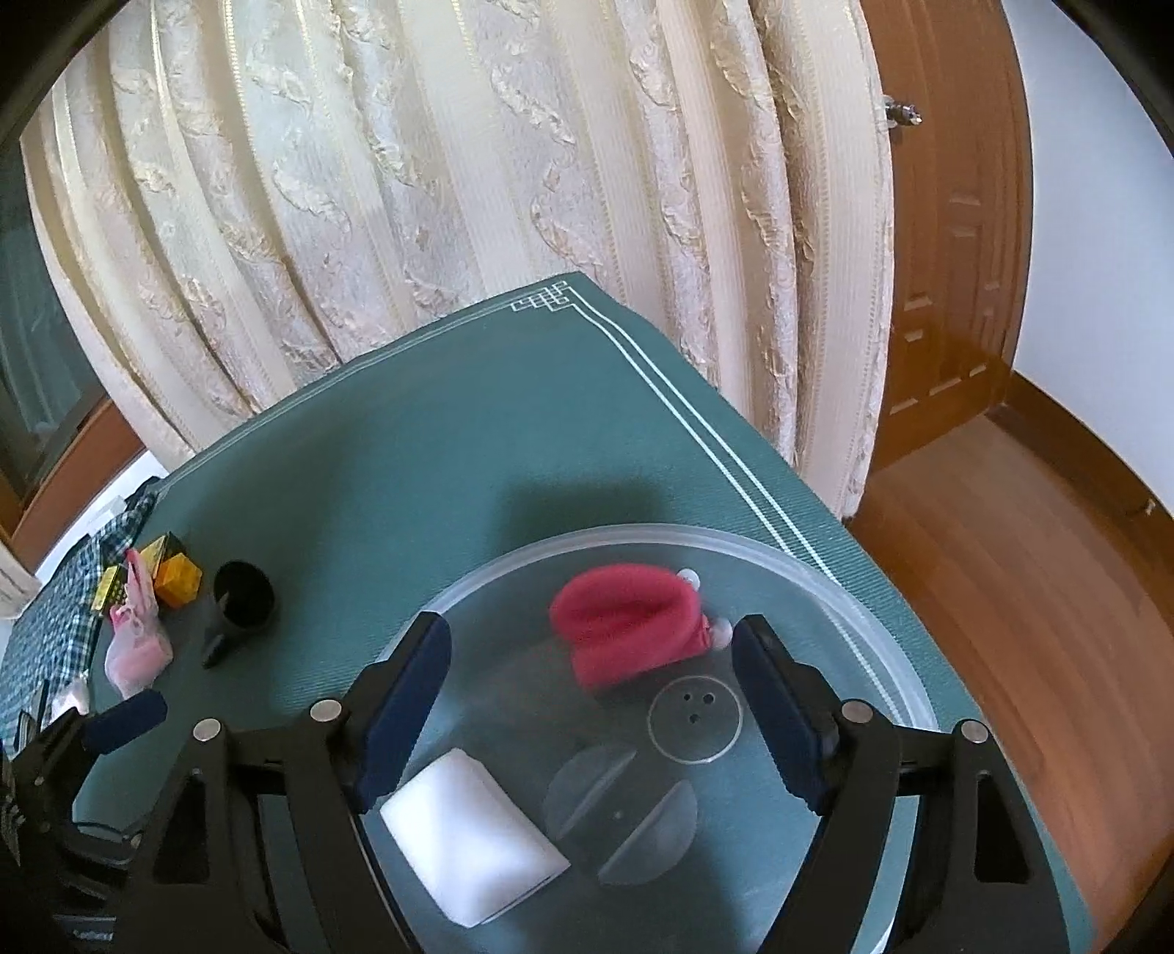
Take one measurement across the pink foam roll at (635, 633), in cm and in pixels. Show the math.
Real size ≈ 4.5 cm
Opposite edges: (610, 564), (649, 671)
Size in pixels = √((649 - 610)² + (671 - 564)²) = 114 px
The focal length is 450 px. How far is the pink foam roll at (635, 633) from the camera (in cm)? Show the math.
Distance from the camera = focal length · real size / size in pixels = 450 · 4.5 / 114 = 17.8 cm
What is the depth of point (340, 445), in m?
0.38
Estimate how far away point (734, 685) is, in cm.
16.2
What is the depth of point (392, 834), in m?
0.12
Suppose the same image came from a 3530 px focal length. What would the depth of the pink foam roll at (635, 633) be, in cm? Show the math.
Distance from the camera = focal length · real size / size in pixels = 3530 · 4.5 / 114 = 139.3 cm
